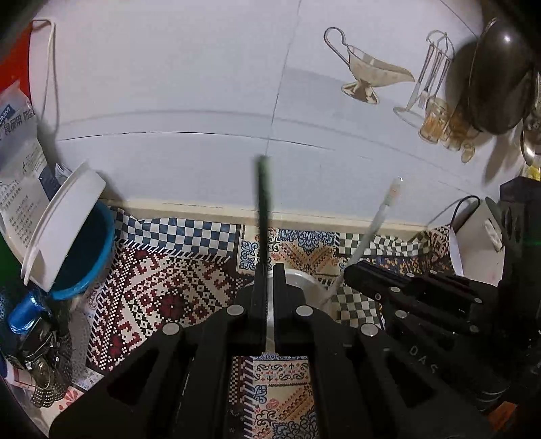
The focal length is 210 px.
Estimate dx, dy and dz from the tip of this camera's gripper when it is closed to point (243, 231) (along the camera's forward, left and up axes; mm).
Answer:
(198, 43, 14)

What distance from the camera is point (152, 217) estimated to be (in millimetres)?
301

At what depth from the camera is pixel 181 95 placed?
0.190 m

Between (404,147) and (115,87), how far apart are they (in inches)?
15.83

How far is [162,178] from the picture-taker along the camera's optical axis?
27.2 cm

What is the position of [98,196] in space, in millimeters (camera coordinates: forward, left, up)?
(179, 200, 25)

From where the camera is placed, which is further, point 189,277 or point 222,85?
point 189,277

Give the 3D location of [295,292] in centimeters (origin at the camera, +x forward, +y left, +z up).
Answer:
(9.5, -1.1, -3.6)

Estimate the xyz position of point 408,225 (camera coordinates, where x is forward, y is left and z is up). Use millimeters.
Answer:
(392, -306, -17)

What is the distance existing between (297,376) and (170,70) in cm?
39.3

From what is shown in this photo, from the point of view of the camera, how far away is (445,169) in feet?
0.913

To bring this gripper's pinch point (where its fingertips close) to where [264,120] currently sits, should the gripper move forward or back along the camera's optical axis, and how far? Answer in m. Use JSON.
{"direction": "forward", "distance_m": 0.094}

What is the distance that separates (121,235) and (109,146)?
0.488 feet

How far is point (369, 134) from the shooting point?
240 mm

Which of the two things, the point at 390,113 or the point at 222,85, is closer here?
the point at 222,85

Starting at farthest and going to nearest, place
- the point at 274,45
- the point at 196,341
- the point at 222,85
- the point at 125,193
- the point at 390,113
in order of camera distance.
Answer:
the point at 125,193 > the point at 390,113 > the point at 222,85 > the point at 274,45 > the point at 196,341

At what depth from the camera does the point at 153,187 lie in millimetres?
283

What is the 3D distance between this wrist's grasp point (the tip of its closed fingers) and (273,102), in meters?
0.182

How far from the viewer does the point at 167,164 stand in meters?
0.256

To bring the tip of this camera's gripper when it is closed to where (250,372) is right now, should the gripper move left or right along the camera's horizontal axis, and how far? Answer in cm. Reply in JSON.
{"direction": "left", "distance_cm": 2.5}

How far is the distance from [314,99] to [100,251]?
33.6 cm

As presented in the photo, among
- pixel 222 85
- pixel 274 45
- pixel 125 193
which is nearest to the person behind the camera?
pixel 274 45

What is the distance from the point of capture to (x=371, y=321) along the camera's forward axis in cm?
27.3

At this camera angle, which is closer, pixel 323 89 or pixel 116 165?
pixel 323 89

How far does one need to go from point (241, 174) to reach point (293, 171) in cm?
7.2

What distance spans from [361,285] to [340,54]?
8.95 inches

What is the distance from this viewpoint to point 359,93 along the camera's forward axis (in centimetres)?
19.9
